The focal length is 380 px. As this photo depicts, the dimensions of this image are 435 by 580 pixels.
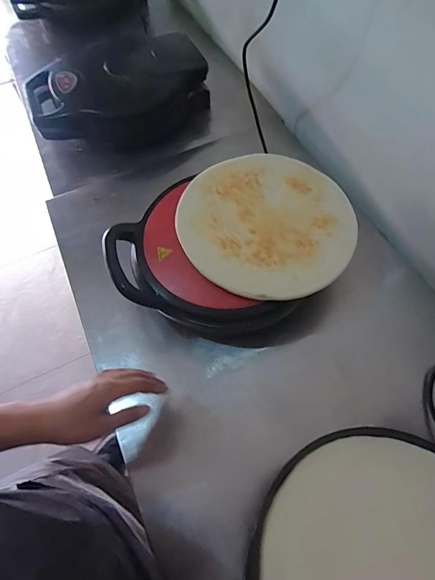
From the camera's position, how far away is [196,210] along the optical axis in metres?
0.645

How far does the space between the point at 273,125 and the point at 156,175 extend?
12.53 inches

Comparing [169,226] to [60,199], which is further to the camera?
[60,199]

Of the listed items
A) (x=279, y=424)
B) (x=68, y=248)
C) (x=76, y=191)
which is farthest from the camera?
(x=76, y=191)

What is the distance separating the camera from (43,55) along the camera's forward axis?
1.391 metres

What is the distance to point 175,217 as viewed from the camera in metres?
0.645

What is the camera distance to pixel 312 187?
674 mm

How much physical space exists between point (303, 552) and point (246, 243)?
0.419 meters

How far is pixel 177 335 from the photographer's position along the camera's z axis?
70.1 cm

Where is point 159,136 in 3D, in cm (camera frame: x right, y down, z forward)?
(-14.5, -38.2, 94.4)

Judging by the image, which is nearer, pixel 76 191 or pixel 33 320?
pixel 76 191

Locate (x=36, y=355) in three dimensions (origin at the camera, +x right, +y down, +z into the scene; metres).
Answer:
(-0.788, 0.286, 1.649)

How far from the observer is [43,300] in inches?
68.55

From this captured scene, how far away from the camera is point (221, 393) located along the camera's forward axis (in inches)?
24.42

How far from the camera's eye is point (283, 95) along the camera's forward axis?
34.37 inches

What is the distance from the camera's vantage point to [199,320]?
604 mm

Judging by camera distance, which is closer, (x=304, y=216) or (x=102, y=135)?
(x=304, y=216)

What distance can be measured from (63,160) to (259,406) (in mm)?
773

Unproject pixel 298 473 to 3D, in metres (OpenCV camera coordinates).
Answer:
(0.107, 0.242, 0.500)

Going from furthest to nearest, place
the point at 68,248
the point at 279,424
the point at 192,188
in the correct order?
1. the point at 68,248
2. the point at 192,188
3. the point at 279,424

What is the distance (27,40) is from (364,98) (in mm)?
1302

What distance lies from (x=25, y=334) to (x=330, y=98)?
5.037 ft

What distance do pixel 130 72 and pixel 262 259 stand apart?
0.654 m
